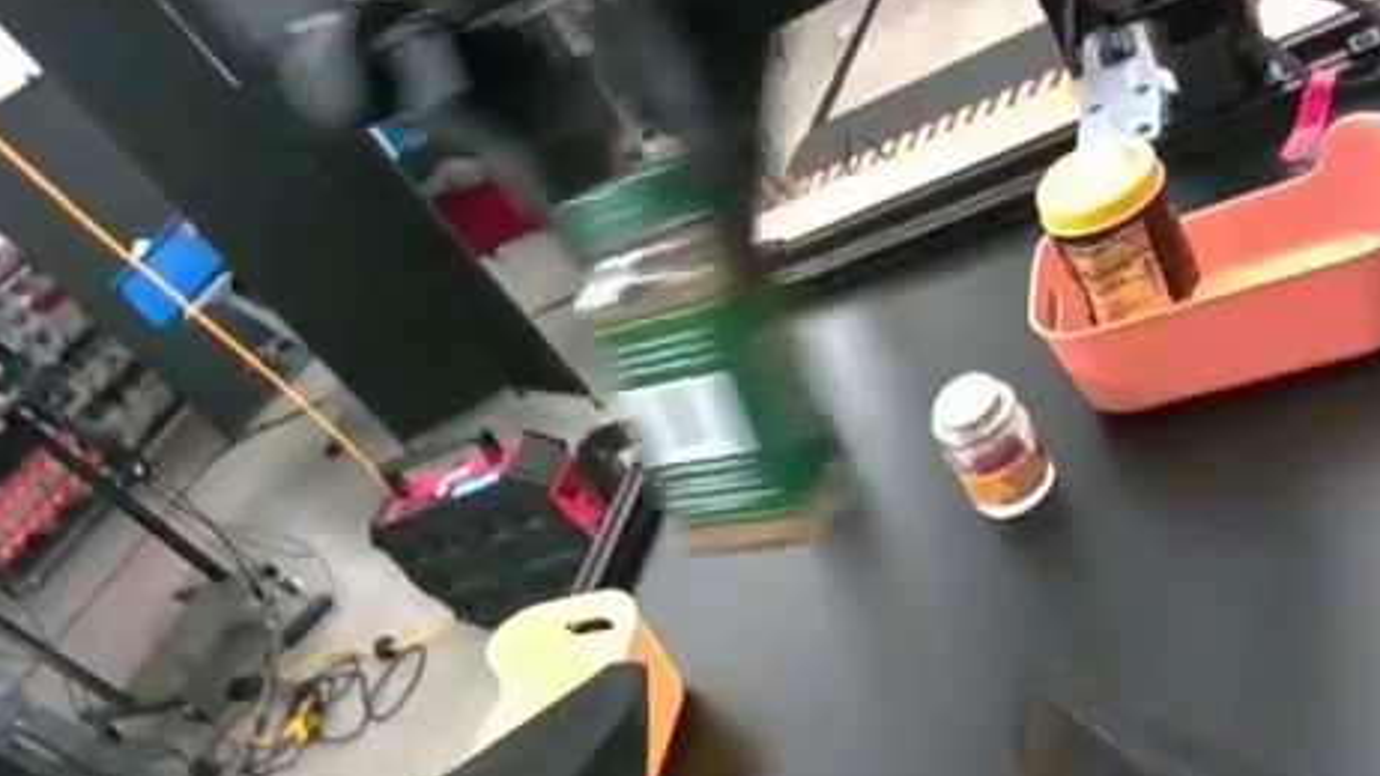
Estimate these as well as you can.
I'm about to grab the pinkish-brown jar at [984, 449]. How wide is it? about 0.039 m
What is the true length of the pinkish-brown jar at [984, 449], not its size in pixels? about 0.070 m
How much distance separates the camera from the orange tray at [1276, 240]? about 0.449 m
